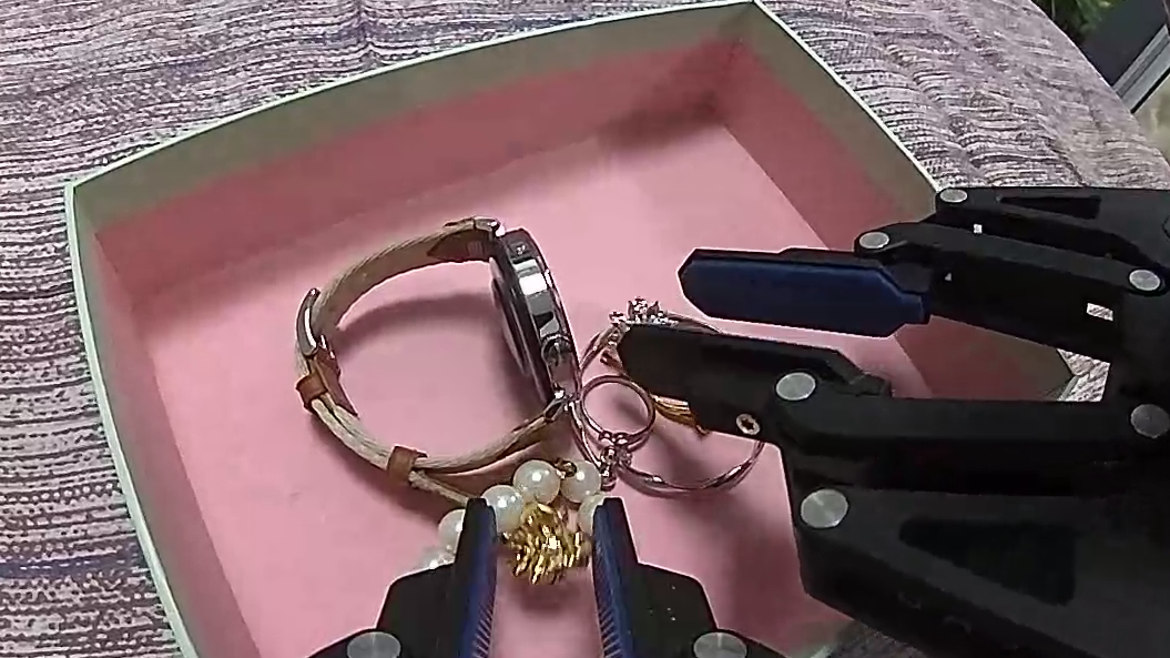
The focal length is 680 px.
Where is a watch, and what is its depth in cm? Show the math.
Location: (526, 294)
Endpoints: (328, 429), (559, 297)
Span in pixels = √((559 − 328)² + (429 − 297)²) = 266 px
Actual span ≈ 5.6 cm
Depth = focal length × actual span / span in pixels = 680 × 5.6 / 266 = 14.3 cm
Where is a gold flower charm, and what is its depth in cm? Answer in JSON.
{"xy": [543, 539], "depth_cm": 13.4}
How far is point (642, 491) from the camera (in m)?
0.16
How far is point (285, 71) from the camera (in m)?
0.20
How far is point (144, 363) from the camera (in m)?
0.14
